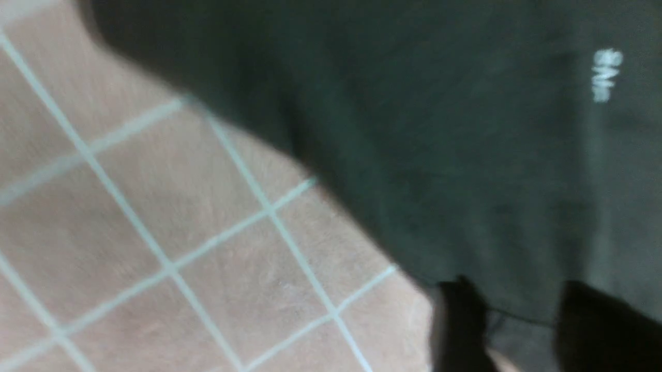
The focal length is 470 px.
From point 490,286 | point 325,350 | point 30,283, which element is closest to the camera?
point 30,283

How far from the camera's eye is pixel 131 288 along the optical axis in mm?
159

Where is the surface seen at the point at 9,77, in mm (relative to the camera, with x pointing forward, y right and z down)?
(144, -102, -36)

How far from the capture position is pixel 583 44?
0.21 metres

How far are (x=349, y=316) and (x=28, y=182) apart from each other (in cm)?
12.0

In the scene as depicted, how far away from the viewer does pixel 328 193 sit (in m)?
0.18

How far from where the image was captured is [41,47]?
0.15m

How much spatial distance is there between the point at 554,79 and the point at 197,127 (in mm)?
150

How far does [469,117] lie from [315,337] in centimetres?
10.7

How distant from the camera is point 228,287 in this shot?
0.17m

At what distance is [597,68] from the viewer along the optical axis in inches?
8.25

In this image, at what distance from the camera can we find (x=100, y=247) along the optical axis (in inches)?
6.11

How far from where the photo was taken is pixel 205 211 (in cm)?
16.4

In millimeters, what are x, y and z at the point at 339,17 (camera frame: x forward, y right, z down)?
(171, 0, -65)

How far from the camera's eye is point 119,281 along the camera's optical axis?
0.518 ft

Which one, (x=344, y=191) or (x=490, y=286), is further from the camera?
(x=490, y=286)

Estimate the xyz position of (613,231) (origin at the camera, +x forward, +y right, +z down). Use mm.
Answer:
(223, 129, 17)

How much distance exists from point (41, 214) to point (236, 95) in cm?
7.2

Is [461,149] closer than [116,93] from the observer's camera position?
No

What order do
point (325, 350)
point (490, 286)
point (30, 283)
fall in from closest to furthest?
point (30, 283) < point (325, 350) < point (490, 286)

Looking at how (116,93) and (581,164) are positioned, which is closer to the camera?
(116,93)

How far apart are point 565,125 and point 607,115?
2.4 cm

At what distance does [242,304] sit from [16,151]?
88 millimetres
